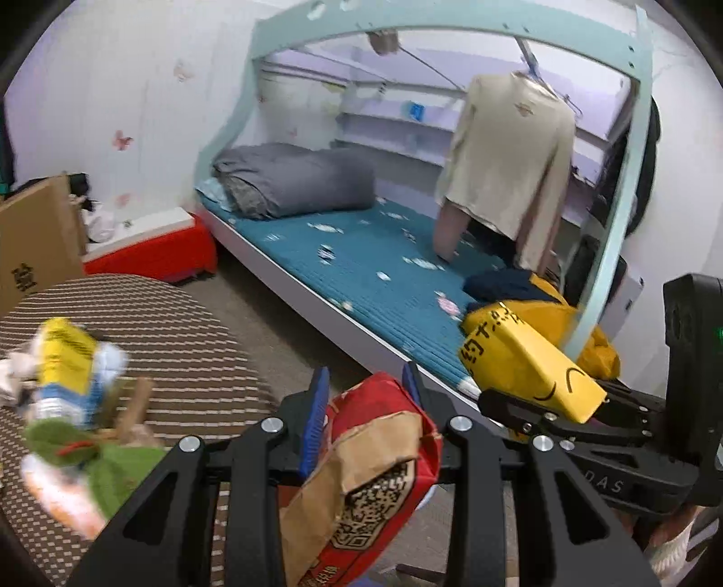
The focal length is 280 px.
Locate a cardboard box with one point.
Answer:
[31,244]

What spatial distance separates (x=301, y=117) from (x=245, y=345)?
1648 millimetres

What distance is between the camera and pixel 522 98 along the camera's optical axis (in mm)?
622

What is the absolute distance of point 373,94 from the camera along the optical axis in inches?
66.30

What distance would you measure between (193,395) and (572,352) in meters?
0.582

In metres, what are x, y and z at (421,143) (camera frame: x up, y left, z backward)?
(1.052, -0.381, -1.597)

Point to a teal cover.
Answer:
(374, 271)

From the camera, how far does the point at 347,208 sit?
156.8 centimetres

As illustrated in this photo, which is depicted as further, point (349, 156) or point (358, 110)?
point (358, 110)

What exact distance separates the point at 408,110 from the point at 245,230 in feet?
4.324

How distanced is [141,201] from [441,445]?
1.842 meters

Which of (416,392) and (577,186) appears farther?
(577,186)

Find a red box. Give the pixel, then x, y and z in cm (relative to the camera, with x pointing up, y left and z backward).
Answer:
(153, 253), at (25.0, 107.2, -110.8)

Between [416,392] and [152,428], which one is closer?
[416,392]

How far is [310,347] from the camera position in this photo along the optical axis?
1232mm

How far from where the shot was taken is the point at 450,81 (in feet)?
3.777

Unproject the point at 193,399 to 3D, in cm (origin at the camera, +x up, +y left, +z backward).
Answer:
(-8.4, 14.7, -19.7)

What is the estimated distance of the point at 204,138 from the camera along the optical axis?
1.267 meters

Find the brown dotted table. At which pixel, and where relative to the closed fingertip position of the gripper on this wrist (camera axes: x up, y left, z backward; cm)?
(171, 343), offset (-0.8, 19.9, -10.7)

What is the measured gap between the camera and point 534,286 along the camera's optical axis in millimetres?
796

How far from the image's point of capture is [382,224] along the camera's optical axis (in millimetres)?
1489
